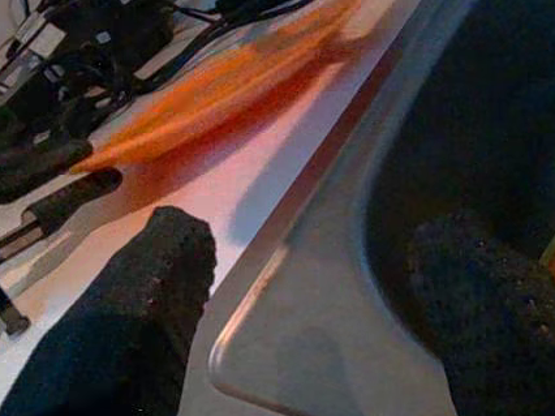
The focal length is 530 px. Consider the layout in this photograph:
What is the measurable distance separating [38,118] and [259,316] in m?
0.44

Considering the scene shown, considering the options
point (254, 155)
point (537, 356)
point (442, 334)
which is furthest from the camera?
point (254, 155)

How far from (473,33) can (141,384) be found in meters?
0.31

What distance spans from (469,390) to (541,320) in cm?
2.2

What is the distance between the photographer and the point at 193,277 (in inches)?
3.52

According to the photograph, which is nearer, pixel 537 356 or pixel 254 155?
pixel 537 356

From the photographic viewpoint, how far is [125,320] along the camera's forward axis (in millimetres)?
67

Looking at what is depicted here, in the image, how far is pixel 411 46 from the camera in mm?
302

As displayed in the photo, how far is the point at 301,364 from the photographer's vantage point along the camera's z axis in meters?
0.16

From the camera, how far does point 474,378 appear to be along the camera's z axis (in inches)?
3.15

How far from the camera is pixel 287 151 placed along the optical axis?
0.28m

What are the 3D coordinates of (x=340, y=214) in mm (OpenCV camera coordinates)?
(26, 2, 213)

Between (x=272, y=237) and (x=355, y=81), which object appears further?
(x=355, y=81)

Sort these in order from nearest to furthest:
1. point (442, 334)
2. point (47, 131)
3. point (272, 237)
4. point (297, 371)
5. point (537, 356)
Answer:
point (537, 356), point (442, 334), point (297, 371), point (272, 237), point (47, 131)

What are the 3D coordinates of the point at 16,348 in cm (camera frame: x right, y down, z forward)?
(-13.7, 7.4, 27.2)

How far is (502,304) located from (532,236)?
28.4 cm

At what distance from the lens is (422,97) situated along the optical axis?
26.6cm

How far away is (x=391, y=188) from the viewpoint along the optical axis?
0.23 metres

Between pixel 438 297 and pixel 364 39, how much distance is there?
0.28 metres

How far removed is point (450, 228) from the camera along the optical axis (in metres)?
0.09

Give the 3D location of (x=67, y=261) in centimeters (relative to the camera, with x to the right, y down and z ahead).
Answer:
(-13.0, 3.3, 32.0)

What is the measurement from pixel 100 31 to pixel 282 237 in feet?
1.73
